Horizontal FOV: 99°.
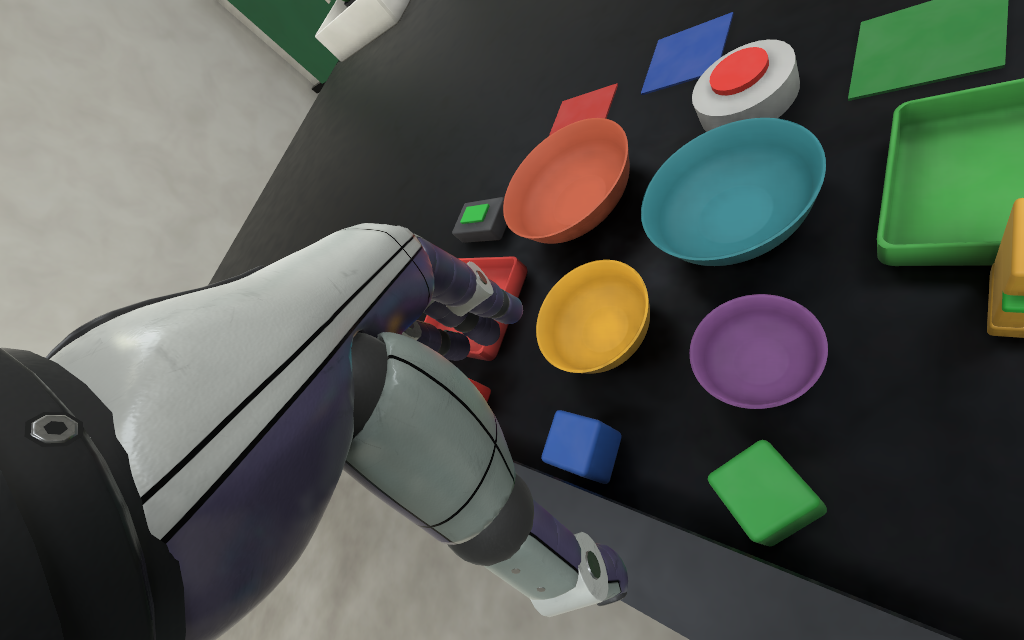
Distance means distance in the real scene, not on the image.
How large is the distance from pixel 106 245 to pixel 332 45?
13.000 ft

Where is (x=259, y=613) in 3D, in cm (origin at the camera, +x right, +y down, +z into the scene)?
(-109.4, 127.1, 188.7)

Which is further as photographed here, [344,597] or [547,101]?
[344,597]

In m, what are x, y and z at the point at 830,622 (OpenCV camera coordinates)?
(0.177, 0.168, 0.243)

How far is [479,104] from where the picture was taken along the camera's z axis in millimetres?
897

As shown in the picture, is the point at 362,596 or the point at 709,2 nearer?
the point at 709,2

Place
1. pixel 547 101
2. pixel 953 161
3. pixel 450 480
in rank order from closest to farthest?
pixel 450 480 → pixel 953 161 → pixel 547 101

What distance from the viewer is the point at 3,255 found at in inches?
146.02

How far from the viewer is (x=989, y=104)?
0.334 meters

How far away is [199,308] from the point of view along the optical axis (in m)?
0.063

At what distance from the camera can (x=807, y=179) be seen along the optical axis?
38.6 centimetres

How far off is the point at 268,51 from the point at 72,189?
250.2 centimetres

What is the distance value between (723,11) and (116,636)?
75.9 cm

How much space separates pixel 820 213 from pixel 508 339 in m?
0.349

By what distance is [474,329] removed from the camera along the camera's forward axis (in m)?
0.203

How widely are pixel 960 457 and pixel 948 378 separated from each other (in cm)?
5.2

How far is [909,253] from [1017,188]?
8.5 cm

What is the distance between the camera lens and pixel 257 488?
2.14 inches

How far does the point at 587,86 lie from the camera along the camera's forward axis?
69.1 centimetres

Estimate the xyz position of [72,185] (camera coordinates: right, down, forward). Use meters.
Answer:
(-4.011, -1.228, 3.977)

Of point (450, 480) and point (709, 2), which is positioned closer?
point (450, 480)

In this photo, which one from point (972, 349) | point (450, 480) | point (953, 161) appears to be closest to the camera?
point (450, 480)

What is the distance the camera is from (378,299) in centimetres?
9.3
